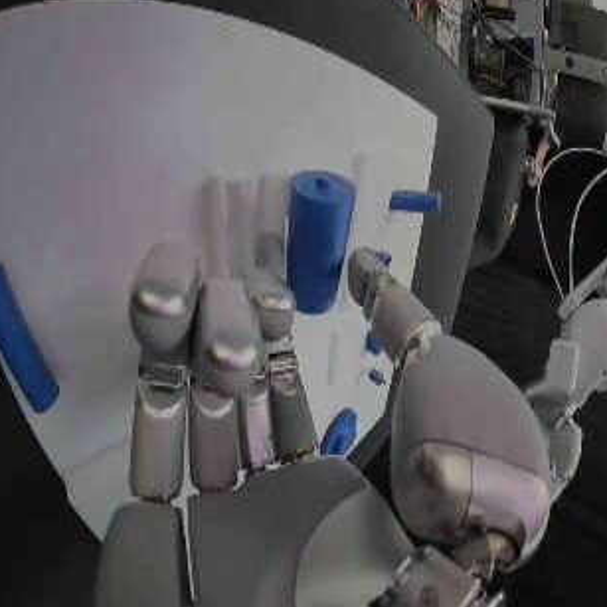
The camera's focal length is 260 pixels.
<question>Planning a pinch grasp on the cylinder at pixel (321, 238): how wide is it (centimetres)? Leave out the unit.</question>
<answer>3.3</answer>
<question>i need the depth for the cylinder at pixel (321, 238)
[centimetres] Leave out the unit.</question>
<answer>13.1</answer>
